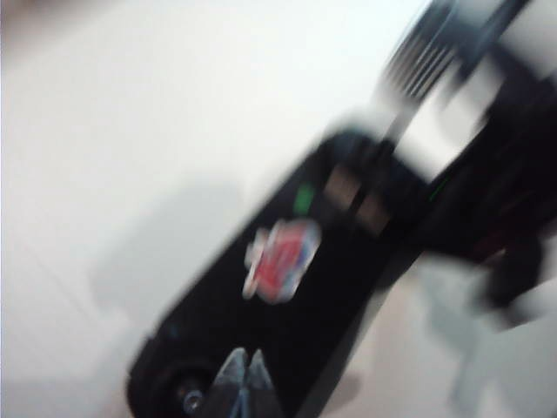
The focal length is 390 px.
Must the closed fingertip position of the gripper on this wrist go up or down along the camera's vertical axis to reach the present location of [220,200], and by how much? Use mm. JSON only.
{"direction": "up", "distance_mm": 44}

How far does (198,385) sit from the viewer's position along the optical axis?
0.174 m

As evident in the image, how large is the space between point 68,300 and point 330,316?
0.442 ft

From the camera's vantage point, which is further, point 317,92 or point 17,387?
point 317,92

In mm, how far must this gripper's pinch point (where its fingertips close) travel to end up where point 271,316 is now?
111

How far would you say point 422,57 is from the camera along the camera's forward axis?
17.5 cm

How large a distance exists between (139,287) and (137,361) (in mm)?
49

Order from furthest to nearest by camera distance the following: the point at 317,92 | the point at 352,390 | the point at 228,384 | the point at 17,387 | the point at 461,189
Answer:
the point at 317,92 → the point at 352,390 → the point at 461,189 → the point at 17,387 → the point at 228,384

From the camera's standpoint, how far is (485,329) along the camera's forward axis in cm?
28.4

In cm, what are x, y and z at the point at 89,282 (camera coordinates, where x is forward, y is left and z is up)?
(20.6, 10.2, -3.7)

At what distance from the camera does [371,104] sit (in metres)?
0.320

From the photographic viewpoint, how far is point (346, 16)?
0.342 m

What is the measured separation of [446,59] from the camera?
0.571ft

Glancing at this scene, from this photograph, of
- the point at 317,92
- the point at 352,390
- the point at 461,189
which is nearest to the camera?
the point at 461,189

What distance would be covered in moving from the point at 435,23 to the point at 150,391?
0.199 metres

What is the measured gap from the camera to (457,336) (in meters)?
0.274

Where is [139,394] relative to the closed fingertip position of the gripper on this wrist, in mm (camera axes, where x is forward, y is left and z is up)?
(71, 52, -39)

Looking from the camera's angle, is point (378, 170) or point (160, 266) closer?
point (160, 266)

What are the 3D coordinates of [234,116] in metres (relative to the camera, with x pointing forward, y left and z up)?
(0.269, 0.035, 0.064)

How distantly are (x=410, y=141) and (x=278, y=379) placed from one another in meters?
0.216

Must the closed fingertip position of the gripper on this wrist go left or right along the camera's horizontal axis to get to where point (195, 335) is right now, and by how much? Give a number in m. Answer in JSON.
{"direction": "left", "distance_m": 0.034}

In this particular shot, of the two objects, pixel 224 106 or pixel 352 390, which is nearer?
pixel 352 390

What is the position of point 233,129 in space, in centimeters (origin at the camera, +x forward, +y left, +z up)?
(26.6, 3.5, 5.4)

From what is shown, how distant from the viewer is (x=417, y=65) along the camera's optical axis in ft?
0.581

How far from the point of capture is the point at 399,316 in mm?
264

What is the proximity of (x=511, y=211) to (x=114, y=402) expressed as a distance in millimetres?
217

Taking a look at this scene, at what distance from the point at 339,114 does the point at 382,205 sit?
97mm
